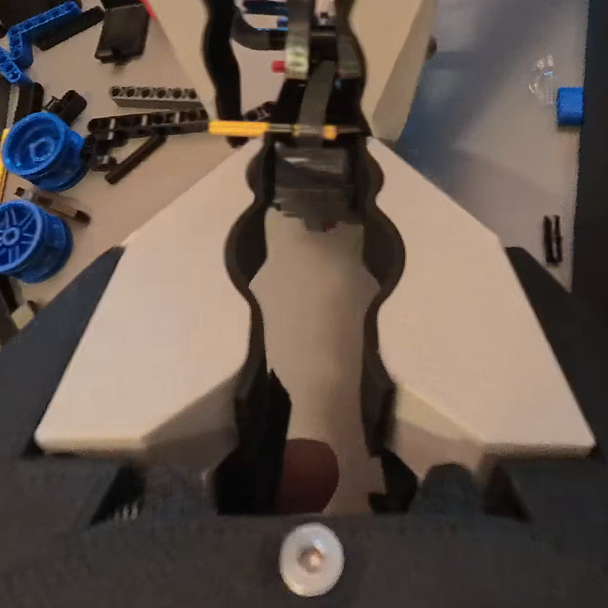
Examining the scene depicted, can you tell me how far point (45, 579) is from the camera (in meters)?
0.055

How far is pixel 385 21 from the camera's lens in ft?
0.380

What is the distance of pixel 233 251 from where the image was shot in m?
0.094

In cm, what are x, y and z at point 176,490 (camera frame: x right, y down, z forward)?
(-1.4, 1.9, 6.4)

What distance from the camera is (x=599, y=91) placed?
6.72 inches

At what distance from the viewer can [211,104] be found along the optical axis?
0.495ft

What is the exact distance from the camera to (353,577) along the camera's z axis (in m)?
0.055

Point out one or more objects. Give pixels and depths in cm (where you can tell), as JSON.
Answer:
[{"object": "yellow axle", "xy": [267, 128]}, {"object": "grey end block", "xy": [311, 180], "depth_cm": 14.8}]

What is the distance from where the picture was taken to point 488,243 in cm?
9.3

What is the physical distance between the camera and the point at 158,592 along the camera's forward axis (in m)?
0.054
